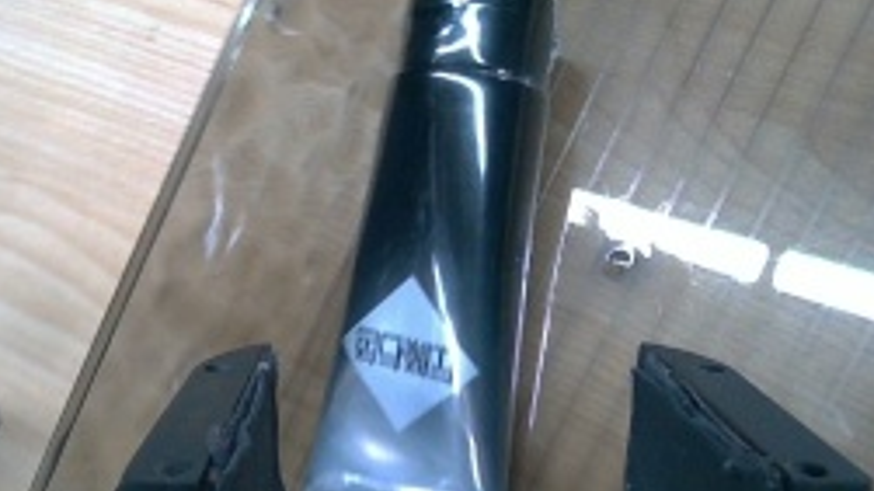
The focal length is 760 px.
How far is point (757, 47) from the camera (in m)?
0.18
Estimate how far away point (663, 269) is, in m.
0.19
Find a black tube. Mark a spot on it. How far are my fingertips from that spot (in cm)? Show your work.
Where the fingertips would meet: pixel (448, 402), depth ≈ 11.2 cm
Black tube: pixel (440, 255), depth ≈ 18.0 cm
Forward = object depth - fingertip depth = 18.0 - 11.2 = 6.8 cm
Right of the fingertips ≈ 0.3 cm
Down from the fingertips ≈ -3.1 cm
Straight-line distance = sqrt(forward^2 + right^2 + down^2) = sqrt(6.8^2 + 0.3^2 + (-3.1)^2) = 7.5 cm
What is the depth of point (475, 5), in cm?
17.3
